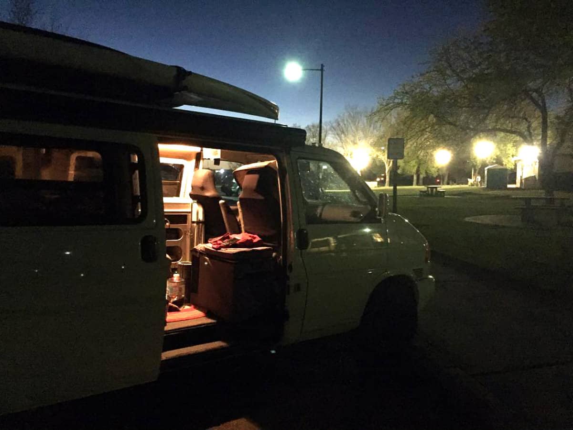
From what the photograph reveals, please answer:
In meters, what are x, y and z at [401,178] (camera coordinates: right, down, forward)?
(18.58, -5.86, 76.70)

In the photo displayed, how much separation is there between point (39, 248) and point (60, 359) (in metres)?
0.69

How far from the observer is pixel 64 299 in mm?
2837

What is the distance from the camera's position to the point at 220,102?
435 cm

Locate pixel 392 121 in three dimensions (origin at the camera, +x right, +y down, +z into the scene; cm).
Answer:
(720, -635, 3241)

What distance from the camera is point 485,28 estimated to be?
15300mm

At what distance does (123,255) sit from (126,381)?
0.86 metres

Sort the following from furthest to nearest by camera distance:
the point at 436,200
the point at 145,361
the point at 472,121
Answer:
the point at 436,200 > the point at 472,121 > the point at 145,361

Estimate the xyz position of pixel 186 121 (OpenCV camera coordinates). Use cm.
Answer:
(-71, -67, 340)

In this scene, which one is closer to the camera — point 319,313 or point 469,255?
point 319,313

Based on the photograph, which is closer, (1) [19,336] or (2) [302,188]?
(1) [19,336]

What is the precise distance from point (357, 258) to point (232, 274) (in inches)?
46.6

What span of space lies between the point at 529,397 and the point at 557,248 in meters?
8.25

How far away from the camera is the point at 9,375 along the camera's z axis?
2.70 metres

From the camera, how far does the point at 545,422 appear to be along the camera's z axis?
3817 mm

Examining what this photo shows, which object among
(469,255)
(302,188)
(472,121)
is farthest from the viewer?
(472,121)

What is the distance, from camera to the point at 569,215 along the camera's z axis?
17473mm

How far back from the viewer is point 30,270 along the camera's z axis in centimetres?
270

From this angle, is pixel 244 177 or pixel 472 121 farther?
pixel 472 121

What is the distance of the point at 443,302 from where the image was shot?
738 cm

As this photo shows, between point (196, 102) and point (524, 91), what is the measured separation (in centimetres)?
1695

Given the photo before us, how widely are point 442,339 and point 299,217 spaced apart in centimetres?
280

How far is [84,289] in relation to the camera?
2.90 m
